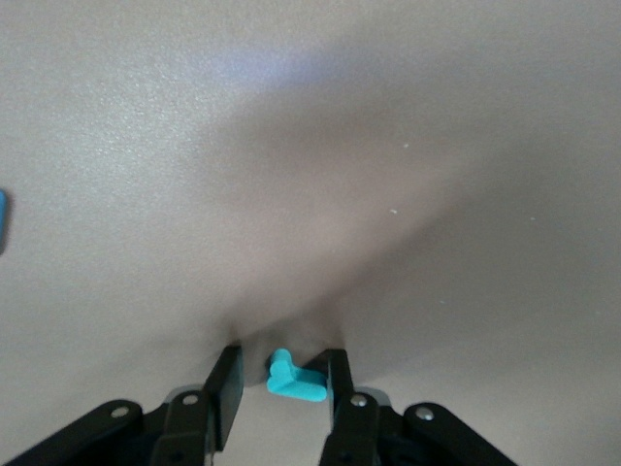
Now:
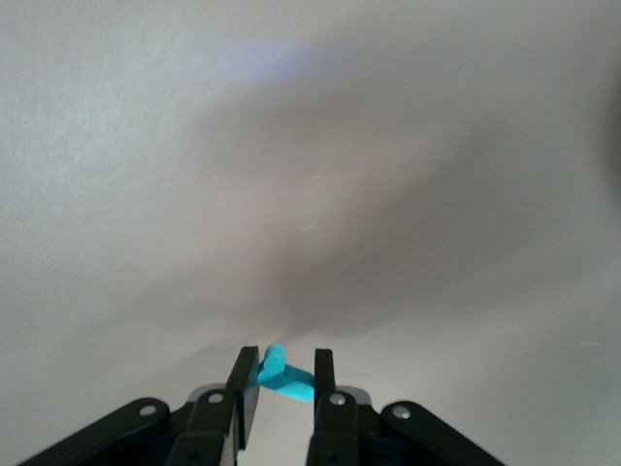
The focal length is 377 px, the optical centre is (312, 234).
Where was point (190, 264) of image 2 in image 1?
[244, 257]
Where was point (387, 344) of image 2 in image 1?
[481, 361]
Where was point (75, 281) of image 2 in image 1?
[109, 276]
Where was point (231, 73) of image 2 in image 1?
[301, 17]
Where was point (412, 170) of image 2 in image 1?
[523, 138]
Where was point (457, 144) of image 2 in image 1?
[583, 103]
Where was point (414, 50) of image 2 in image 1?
out of view
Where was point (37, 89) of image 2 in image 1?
[73, 44]
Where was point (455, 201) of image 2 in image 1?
[577, 178]
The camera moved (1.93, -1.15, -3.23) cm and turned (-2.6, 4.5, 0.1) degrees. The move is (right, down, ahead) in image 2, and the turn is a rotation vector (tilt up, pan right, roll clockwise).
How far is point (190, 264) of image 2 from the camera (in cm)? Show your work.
Match in image 1: (244, 257)
Lens distortion: small
Corrected for the turn = (244, 257) rotated by (2.6, -4.5, -0.1) degrees = (213, 240)
Parallax in y = 240 - 264 = -24 px
Pixels from centre = 240 - 234 = 6 px
Depth = (focal length * move down - pixels from centre * move ahead) / parallax = (377 * (-1.15) - 6 * (-3.23)) / (-24) = (-433.55 - (-19.38)) / (-24) = -414.17 / (-24) = 17.3 cm
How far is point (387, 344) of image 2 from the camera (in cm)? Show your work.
Match in image 1: (481, 361)
Lens distortion: small
Corrected for the turn = (481, 361) rotated by (2.6, -4.5, -0.1) degrees = (445, 338)
Parallax in x = 445 - 387 = 58 px
Pixels from centre = 445 - 312 = 133 px
Depth = (focal length * move right - pixels from centre * move ahead) / parallax = (377 * 1.93 - 133 * (-3.23)) / 58 = (727.61 - (-429.59)) / 58 = 1157.2 / 58 = 20.0 cm
